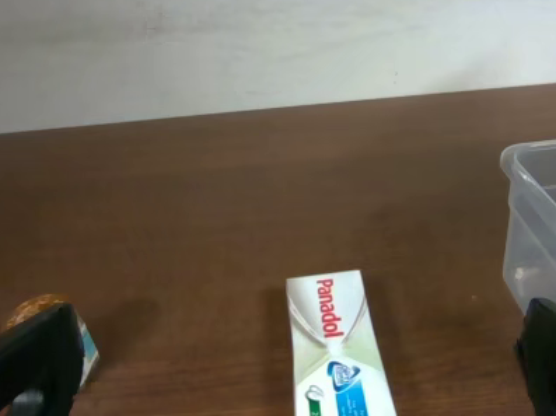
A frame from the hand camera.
Prompt: Say whether the arm needs to shift left or right to align with the white box at (339, 371). Return JSON.
Response: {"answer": "right"}

Prompt: How far ahead along the tool axis is the white box at (339, 371) from the TCP? I need it in centimeters. Return JSON.
Response: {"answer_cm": 9.7}

Prompt: Need the vertical delta between the gripper's pointing axis and the white box at (339, 371) in tool coordinates. I need it in centimeters. Return JSON. Use signs: + is up.
Response: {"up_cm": -13.2}

